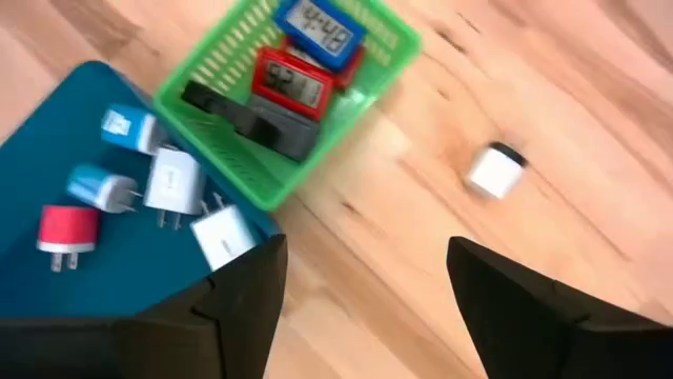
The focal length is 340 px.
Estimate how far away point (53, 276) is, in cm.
29.0
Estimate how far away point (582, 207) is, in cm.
26.9
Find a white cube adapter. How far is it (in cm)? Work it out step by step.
Pixel: (498, 164)
Edges: (482, 192), (511, 147)
Apparent size = sqrt((511 - 482)**2 + (192 - 147)**2) = 54 px
Real size ~ 3.8 cm
Distance from the camera = focal length * real size / apparent size = 340 * 3.8 / 54 = 23.9 cm
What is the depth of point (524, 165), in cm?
24.5
